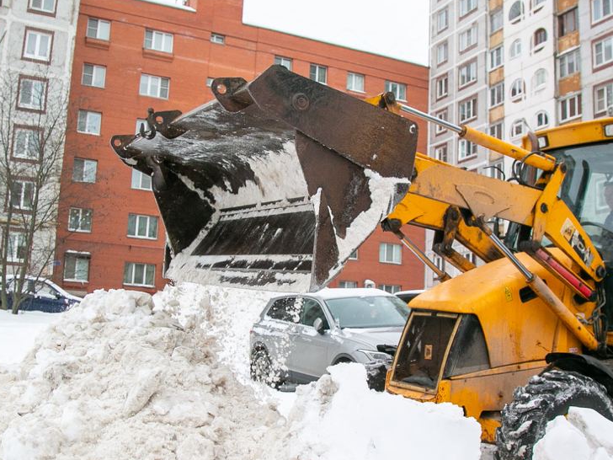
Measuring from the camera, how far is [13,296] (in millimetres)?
22066

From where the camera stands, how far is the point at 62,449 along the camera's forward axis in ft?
9.71

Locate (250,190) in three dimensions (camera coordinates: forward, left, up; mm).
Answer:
(4442, 392, 274)

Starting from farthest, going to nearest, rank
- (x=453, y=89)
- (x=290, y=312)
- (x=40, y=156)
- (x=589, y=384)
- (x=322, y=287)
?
(x=453, y=89) > (x=40, y=156) > (x=290, y=312) > (x=589, y=384) > (x=322, y=287)

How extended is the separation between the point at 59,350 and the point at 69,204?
26.0m

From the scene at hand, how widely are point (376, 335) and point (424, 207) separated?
4.84 m

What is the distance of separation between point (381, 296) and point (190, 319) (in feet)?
19.9

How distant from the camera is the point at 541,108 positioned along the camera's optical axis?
3374cm

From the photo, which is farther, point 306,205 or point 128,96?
point 128,96

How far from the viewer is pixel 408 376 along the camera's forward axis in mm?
4241

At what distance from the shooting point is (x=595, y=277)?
4440mm

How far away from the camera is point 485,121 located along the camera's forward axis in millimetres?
37993

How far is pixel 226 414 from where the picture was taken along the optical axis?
3.37 metres

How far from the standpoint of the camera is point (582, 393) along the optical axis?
367cm

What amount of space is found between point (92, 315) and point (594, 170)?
385 cm

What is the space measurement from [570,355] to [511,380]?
0.41 meters

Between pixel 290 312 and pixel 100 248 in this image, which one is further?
pixel 100 248

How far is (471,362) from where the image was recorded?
3.98 meters

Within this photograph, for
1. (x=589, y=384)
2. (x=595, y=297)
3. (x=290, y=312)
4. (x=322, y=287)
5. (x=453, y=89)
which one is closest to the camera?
(x=322, y=287)

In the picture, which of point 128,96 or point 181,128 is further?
point 128,96

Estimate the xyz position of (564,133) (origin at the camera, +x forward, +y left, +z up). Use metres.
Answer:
(4.96, -2.04, 0.76)

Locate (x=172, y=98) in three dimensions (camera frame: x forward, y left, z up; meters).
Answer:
(34.65, 7.31, 7.17)

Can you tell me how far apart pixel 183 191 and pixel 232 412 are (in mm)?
2131
